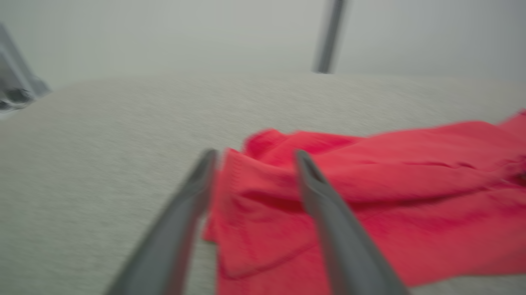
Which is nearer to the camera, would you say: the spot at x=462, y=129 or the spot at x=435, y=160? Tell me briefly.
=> The spot at x=435, y=160.
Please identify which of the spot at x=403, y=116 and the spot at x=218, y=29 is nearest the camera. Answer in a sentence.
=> The spot at x=403, y=116 is nearer the lens.
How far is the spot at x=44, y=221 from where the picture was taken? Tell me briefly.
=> Roughly 0.143 m.
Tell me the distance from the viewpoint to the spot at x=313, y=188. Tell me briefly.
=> Somewhere near 0.078 m.
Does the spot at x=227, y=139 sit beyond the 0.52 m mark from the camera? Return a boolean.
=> False
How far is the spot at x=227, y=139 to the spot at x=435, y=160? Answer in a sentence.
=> They're about 0.188 m apart.
